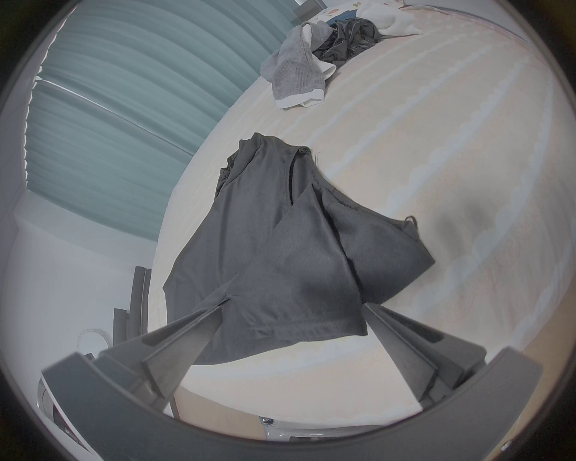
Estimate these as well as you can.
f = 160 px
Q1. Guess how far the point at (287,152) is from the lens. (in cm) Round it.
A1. About 22 centimeters

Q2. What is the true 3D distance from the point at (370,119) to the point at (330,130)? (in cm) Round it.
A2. About 6 centimeters

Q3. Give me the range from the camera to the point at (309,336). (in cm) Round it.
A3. About 13 centimeters

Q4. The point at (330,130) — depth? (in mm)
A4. About 195 millimeters

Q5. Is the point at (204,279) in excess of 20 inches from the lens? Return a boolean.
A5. False

